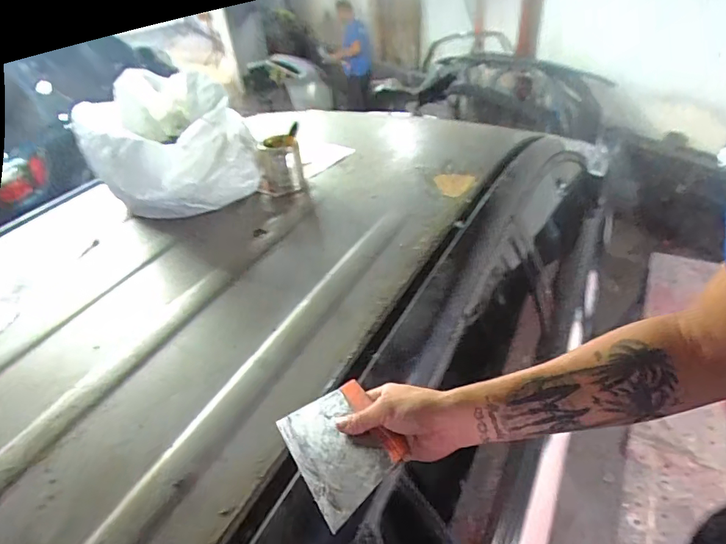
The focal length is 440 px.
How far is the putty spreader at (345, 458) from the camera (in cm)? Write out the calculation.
Edge pixels: (278, 419), (338, 530)
Physical size: about 13.1 cm
Size in the image = sqrt((338 - 278)^2 + (530 - 419)^2) = 126 px
Distance from the camera = focal length * physical size / size in the image = 440 * 13.1 / 126 = 45.7 cm
